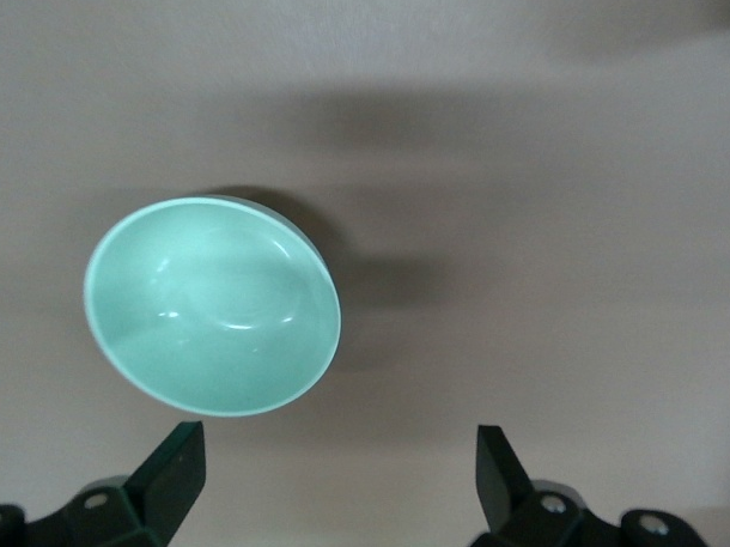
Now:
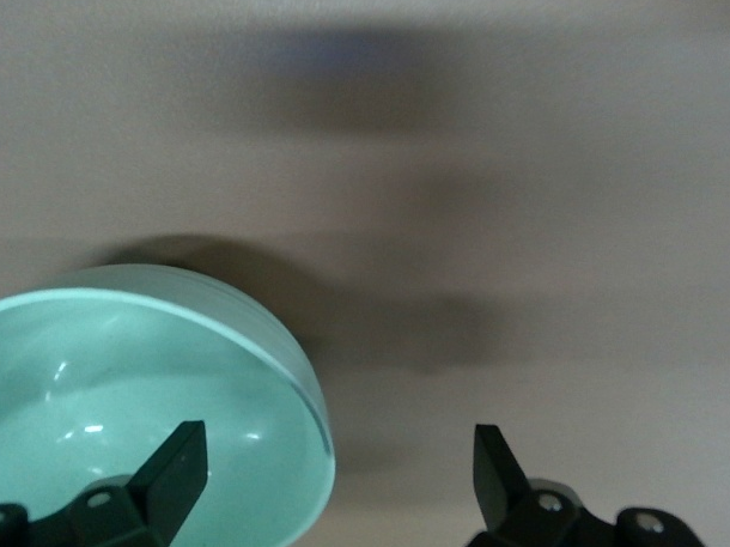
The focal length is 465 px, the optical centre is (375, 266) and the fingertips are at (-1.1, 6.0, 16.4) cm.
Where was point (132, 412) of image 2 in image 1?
[209, 300]
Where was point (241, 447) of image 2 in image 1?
[277, 330]
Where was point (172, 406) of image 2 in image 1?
[238, 298]
